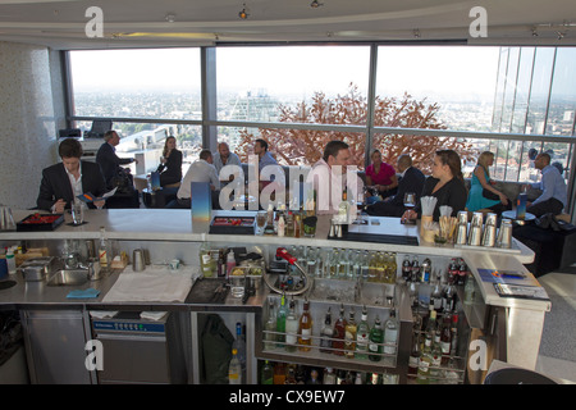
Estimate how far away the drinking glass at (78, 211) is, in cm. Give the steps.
Opposite edges: (76, 200), (78, 225)
Actual size ≈ 18.8 cm
Size in pixels = √((78 - 76)² + (225 - 200)²) = 25 px
Focal length ≈ 440 px
Depth = focal length × actual size / size in pixels = 440 × 18.8 / 25 = 330.9 cm
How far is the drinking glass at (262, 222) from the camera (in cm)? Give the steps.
Opposite edges: (261, 210), (261, 234)
Actual size ≈ 17.8 cm
Size in pixels = 234 - 210 = 24 px
Depth = focal length × actual size / size in pixels = 440 × 17.8 / 24 = 326.3 cm
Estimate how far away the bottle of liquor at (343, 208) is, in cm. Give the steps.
Opposite edges: (344, 189), (342, 223)
Actual size ≈ 23.9 cm
Size in pixels = √((344 - 342)² + (223 - 189)²) = 34 px
Depth = focal length × actual size / size in pixels = 440 × 23.9 / 34 = 309.3 cm
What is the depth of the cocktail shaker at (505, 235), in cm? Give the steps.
Opposite edges: (507, 219), (503, 247)
Actual size ≈ 18.6 cm
Size in pixels = √((507 - 503)² + (247 - 219)²) = 28 px
Depth = focal length × actual size / size in pixels = 440 × 18.6 / 28 = 292.3 cm
